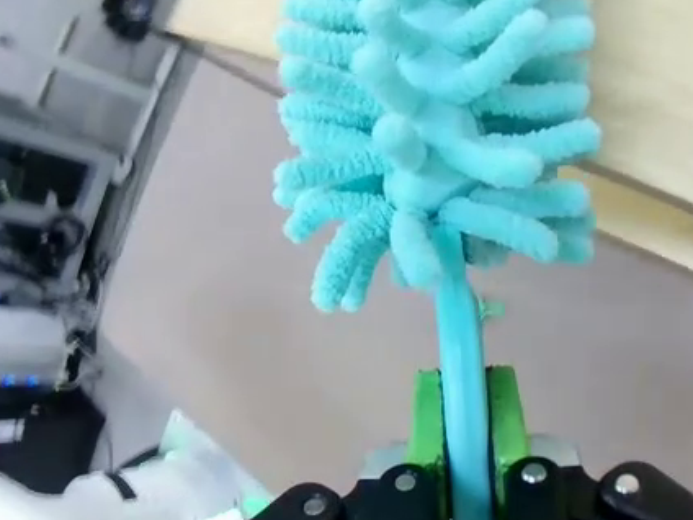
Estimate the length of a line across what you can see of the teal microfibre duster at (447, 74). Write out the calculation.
Real size: about 7.0 cm
Edges: (281, 74), (585, 74)
Size in the image = 585 - 281 = 304 px
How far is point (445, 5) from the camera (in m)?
0.12
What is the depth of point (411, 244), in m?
0.12
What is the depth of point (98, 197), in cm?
187.3
